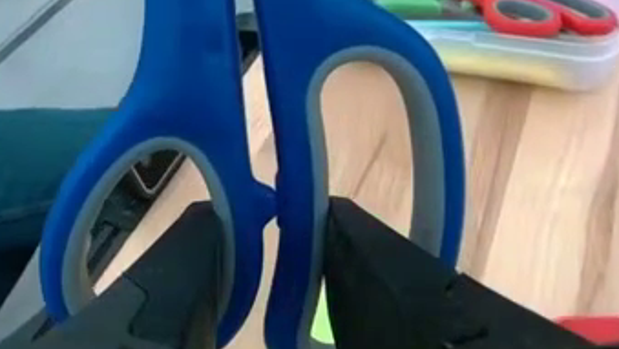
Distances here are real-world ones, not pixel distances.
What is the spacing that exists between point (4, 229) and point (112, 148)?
689mm

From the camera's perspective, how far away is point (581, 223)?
1.010ft

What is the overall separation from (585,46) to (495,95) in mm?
54

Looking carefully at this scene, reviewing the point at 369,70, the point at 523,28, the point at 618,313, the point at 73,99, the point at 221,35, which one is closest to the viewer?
the point at 221,35

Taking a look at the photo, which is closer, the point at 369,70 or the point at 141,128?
the point at 141,128

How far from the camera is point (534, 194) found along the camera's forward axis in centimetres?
32.2

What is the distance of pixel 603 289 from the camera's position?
28.6cm

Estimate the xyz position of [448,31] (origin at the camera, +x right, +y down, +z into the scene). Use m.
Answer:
(0.082, -0.087, 0.371)

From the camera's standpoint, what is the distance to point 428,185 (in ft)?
0.351

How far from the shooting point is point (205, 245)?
0.276ft

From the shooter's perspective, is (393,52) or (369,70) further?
(369,70)

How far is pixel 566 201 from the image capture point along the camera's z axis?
318mm

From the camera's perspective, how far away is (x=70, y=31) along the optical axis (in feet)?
6.679

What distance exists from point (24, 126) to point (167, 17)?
0.720 meters

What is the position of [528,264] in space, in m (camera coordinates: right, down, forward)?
(0.099, 0.040, 0.297)

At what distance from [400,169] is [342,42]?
0.837ft

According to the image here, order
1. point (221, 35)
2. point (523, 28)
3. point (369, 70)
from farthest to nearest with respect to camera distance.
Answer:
1. point (369, 70)
2. point (523, 28)
3. point (221, 35)

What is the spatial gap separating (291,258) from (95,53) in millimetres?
1984

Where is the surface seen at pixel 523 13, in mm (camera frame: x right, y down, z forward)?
(127, -98, 375)

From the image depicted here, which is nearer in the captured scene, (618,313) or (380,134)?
(618,313)

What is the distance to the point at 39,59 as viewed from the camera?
194.6 cm

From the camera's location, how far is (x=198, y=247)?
0.275ft

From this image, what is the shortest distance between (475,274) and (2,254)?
2.006 ft
